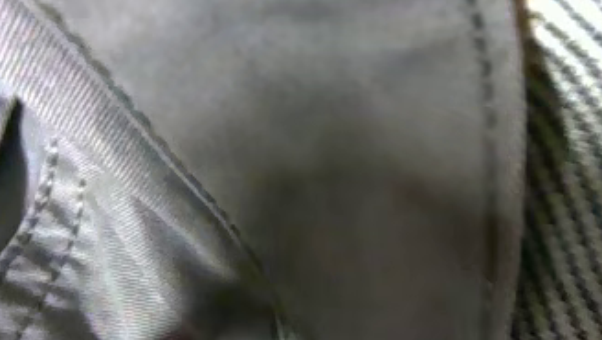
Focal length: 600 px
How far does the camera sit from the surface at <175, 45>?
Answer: About 93 mm.
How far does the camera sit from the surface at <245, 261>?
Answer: About 92 mm.
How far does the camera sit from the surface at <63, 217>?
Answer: About 118 mm.
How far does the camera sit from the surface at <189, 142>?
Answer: About 92 mm.
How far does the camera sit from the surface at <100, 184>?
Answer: About 112 mm.
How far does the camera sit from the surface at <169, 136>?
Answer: About 94 mm.
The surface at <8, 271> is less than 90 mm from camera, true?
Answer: No.
